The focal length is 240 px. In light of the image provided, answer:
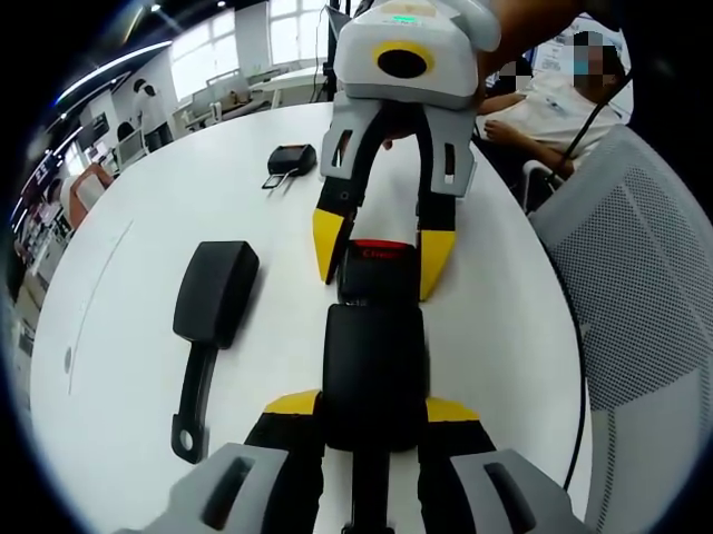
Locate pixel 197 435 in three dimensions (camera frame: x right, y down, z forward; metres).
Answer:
(-0.105, 0.091, 0.096)

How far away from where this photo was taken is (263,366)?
12.8cm

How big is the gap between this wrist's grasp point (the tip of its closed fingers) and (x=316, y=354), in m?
0.044

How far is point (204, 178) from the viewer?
0.256 meters

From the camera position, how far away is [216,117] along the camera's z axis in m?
1.711

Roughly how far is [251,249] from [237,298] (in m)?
0.037

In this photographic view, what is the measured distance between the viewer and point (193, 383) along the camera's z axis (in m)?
0.111

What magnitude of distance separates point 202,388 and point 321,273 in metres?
0.114

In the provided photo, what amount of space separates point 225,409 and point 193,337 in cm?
4.9

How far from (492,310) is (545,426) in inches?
3.79

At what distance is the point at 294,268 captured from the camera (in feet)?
0.554

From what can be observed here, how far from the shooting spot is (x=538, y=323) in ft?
0.492

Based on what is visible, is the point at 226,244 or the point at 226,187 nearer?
the point at 226,244

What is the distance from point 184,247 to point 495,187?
36.2cm

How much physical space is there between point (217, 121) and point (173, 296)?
2833 millimetres

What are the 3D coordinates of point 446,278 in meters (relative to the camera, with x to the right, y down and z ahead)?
(0.058, -0.007, 0.169)

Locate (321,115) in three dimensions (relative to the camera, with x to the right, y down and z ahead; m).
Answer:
(-0.100, -0.368, 0.398)

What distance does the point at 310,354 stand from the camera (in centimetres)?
13.5

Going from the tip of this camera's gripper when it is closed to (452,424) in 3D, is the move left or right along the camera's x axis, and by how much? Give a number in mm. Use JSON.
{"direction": "right", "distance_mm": 30}

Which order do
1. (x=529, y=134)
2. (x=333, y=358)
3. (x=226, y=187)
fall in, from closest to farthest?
(x=333, y=358) < (x=226, y=187) < (x=529, y=134)

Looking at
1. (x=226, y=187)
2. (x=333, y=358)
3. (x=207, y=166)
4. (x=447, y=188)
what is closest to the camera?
(x=333, y=358)

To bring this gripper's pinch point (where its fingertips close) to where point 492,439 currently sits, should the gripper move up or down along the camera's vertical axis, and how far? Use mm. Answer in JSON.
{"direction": "down", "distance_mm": 33}

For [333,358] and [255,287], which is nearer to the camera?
[333,358]

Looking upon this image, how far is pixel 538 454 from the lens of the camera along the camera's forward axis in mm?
96

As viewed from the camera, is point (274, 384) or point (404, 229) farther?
point (404, 229)

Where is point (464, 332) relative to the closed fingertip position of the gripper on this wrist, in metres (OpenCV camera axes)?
(0.060, -0.029, 0.030)

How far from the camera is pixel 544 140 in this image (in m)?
0.563
